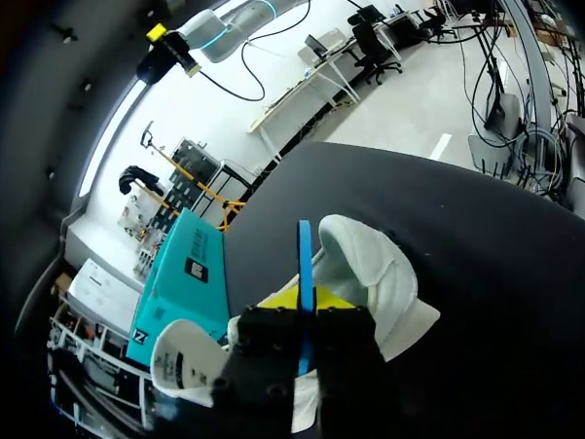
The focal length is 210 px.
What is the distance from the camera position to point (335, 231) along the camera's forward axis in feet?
0.369

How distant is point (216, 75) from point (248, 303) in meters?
3.081

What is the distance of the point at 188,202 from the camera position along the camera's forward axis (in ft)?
8.268

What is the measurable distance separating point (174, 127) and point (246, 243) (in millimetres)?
2813

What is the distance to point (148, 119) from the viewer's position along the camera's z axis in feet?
7.129

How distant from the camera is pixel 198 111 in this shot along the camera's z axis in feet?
7.833

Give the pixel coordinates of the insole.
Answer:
(305, 259)

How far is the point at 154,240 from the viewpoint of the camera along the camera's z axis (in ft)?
9.374

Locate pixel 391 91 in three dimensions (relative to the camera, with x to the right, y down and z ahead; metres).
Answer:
(1.208, -1.592, 1.956)

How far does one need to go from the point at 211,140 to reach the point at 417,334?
10.028ft

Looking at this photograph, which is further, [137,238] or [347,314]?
[137,238]

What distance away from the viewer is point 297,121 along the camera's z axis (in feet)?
9.521

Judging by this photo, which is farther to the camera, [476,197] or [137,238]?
[137,238]

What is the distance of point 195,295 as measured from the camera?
0.330 m

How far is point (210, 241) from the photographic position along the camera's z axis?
0.553 meters

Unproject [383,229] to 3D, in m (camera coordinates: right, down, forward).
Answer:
(0.106, 0.012, 0.222)

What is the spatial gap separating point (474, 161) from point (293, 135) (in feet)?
8.809
